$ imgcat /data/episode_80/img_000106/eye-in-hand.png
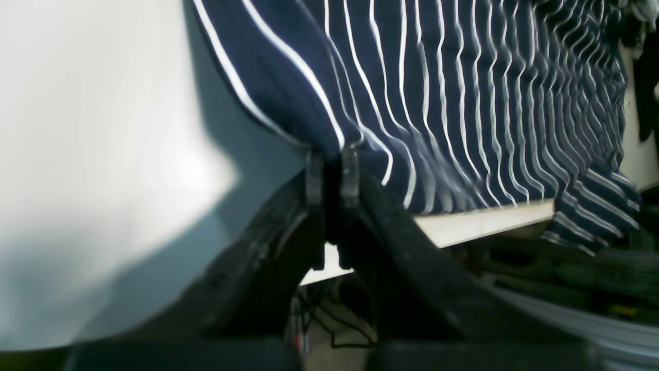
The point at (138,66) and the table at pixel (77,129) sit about 0.039 meters from each other.
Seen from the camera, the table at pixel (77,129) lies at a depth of 0.121 meters.
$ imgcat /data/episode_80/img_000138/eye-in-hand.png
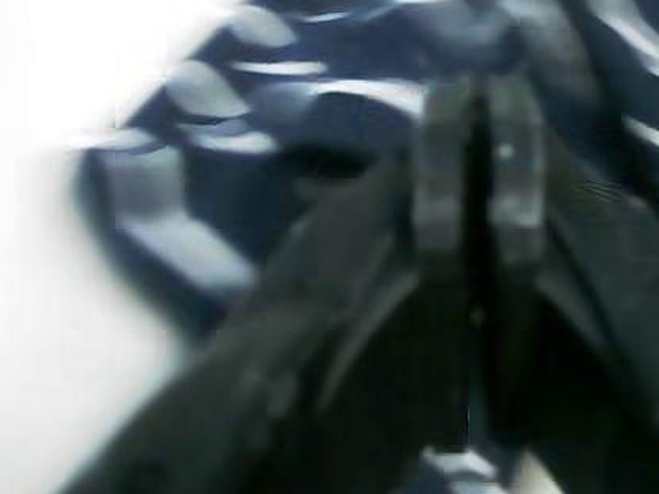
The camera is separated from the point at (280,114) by 0.250 meters.
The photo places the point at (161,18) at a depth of 0.253 meters.
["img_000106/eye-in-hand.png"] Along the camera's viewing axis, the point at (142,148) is 0.134 meters out.
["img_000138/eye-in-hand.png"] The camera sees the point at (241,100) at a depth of 0.250 meters.
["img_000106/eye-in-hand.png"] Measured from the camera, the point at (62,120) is 0.119 meters away.
